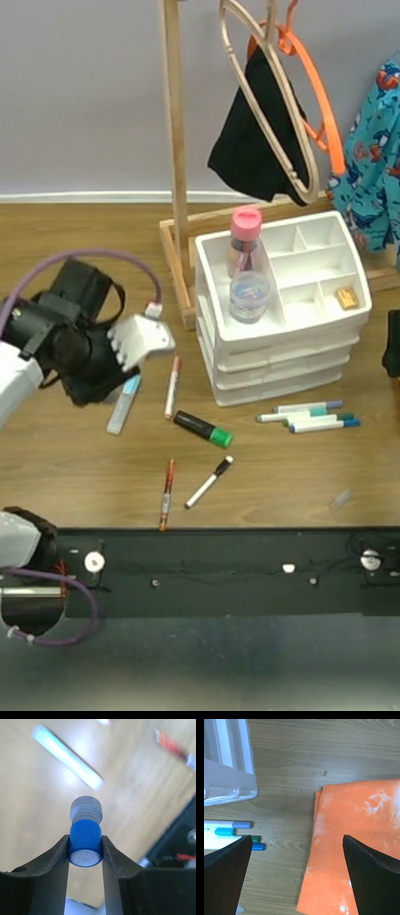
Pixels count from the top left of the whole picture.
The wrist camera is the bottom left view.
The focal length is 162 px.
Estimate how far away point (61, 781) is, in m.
0.294
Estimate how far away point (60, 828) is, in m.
0.344
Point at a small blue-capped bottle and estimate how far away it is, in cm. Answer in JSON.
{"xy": [85, 845], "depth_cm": 11.9}
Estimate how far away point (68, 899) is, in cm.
49.4
